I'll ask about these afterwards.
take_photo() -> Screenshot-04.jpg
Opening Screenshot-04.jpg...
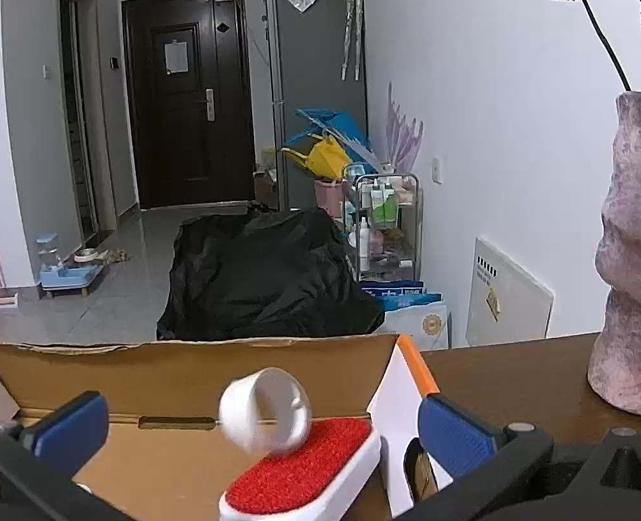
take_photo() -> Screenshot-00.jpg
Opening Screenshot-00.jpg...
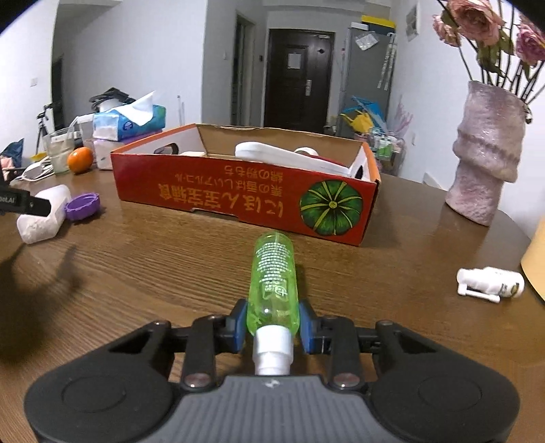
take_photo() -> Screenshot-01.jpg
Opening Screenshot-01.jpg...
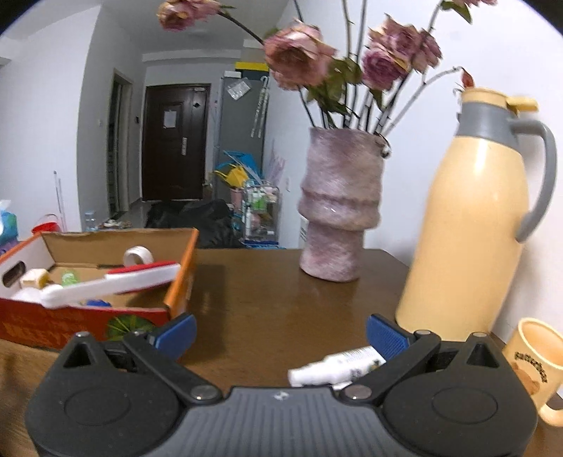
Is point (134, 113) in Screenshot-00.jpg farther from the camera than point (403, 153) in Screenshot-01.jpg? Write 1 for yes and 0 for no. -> 0
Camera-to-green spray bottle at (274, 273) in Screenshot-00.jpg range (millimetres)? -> 143
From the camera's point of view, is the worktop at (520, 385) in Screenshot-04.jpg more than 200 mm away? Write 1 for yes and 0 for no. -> 1
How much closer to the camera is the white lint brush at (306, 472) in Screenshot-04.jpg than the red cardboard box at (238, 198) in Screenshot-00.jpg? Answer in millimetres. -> 37
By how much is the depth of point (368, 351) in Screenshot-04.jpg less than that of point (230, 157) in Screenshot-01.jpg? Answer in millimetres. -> 2166
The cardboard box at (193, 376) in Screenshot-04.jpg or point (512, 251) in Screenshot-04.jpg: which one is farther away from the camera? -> point (512, 251) in Screenshot-04.jpg
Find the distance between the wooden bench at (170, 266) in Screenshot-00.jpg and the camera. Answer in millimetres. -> 206
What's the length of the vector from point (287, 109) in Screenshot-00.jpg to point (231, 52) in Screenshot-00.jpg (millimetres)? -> 1715
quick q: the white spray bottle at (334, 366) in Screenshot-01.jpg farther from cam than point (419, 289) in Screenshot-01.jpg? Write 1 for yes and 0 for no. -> 0
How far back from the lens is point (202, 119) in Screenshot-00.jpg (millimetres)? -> 2438
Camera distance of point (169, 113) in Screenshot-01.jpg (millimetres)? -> 3674
